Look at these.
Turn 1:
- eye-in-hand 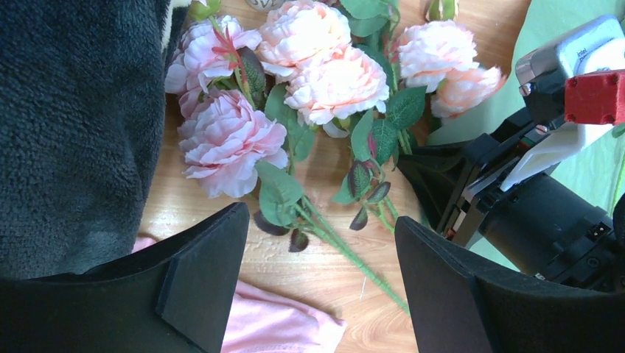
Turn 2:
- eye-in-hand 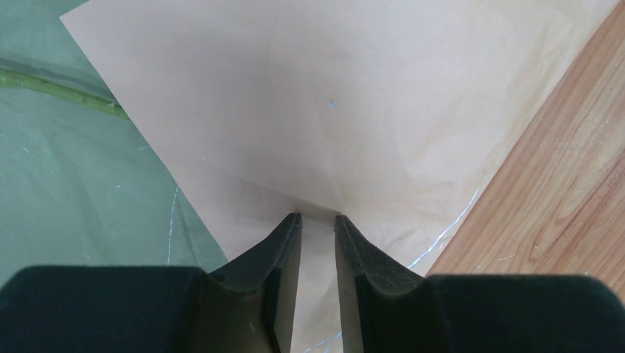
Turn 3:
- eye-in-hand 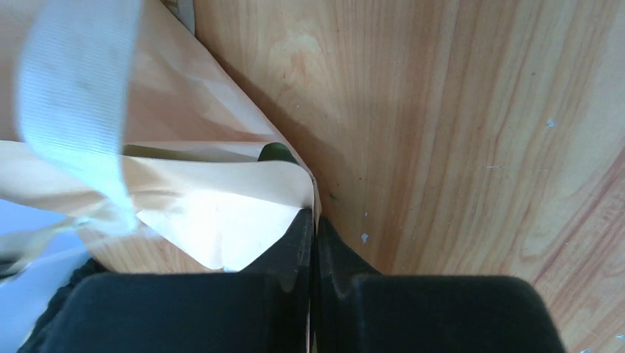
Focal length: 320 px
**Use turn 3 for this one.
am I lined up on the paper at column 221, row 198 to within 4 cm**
No.

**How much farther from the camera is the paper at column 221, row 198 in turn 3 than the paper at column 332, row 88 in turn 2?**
3.4 cm.

